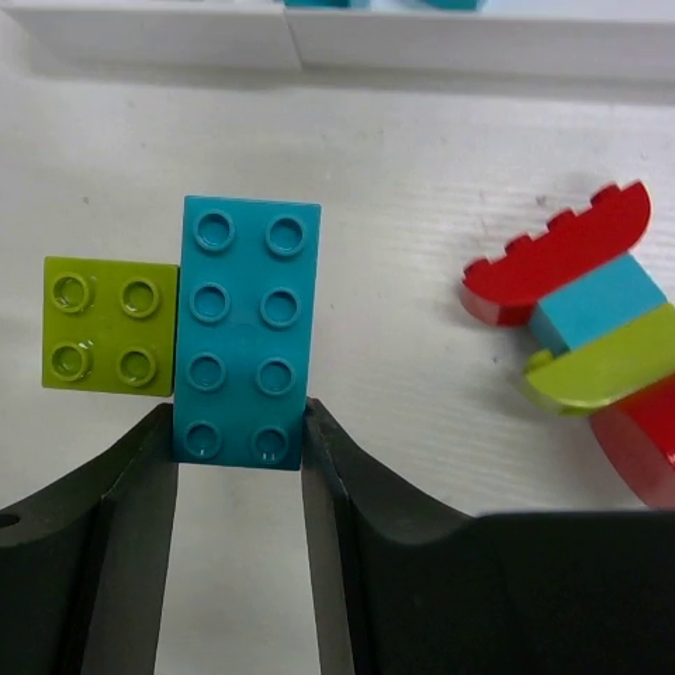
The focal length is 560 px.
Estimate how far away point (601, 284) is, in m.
0.175
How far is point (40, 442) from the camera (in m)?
0.263
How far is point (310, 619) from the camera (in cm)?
22.9
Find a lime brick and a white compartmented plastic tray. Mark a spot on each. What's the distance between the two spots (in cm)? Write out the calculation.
Lime brick: pixel (108, 317), depth ≈ 12.9 cm
White compartmented plastic tray: pixel (564, 38), depth ≈ 18.7 cm
Gap across the image ≈ 16.9 cm
Depth gap = 18.7 - 12.9 = 5.8 cm
Total distance = sqrt(gap across the image^2 + depth gap^2) = sqrt(16.9^2 + 5.8^2) = 17.9 cm
